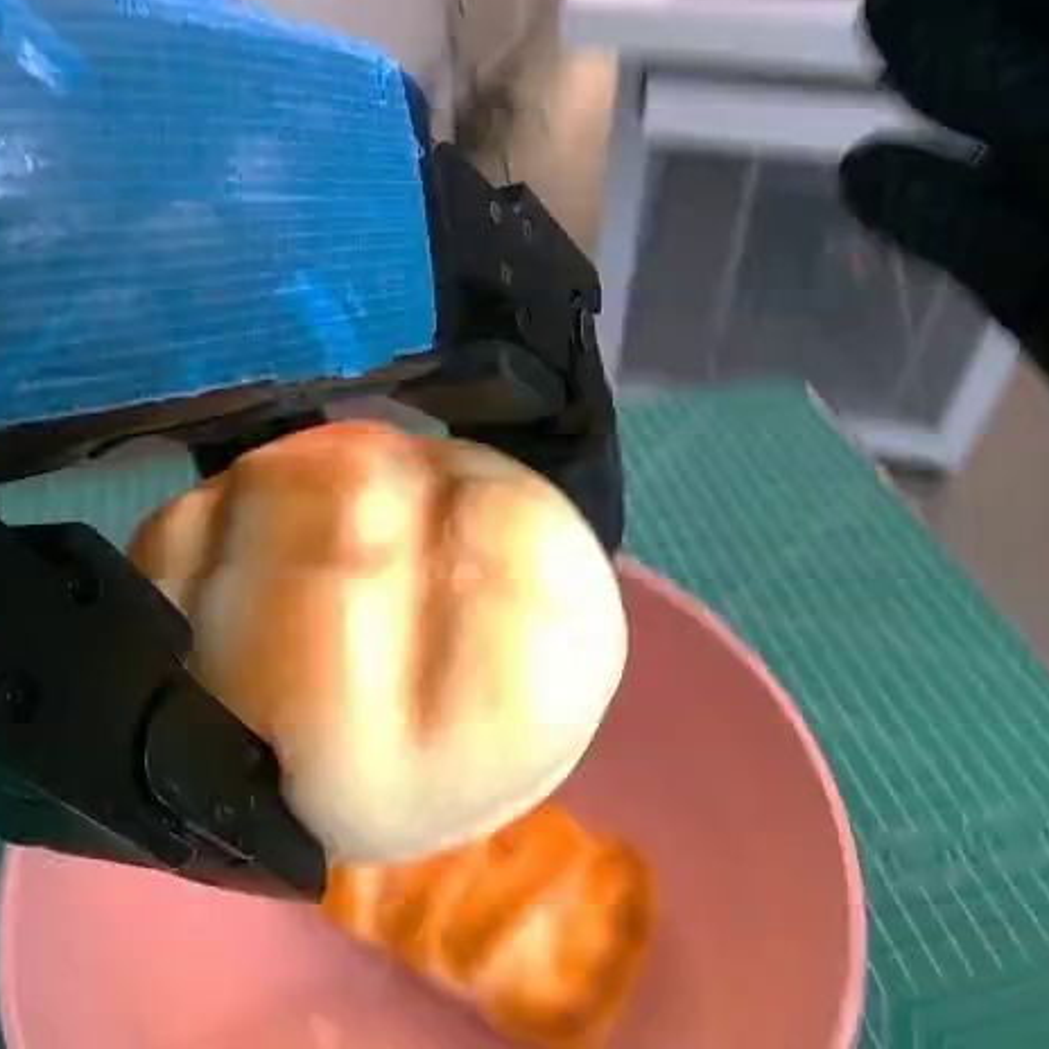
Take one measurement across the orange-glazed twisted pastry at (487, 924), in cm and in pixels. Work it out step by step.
Actual size ≈ 5.4 cm
Edge pixels: (449, 992), (556, 805)
Apparent size = √((556 − 449)² + (992 − 805)²) = 215 px
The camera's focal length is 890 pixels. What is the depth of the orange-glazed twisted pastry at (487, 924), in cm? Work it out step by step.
Depth = focal length × actual size / apparent size = 890 × 5.4 / 215 = 22.4 cm
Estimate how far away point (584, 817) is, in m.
0.272
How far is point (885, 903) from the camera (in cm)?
28.0
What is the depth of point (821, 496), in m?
0.416
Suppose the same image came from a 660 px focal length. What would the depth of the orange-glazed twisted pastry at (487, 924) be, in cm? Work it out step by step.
Depth = focal length × actual size / apparent size = 660 × 5.4 / 215 = 16.6 cm
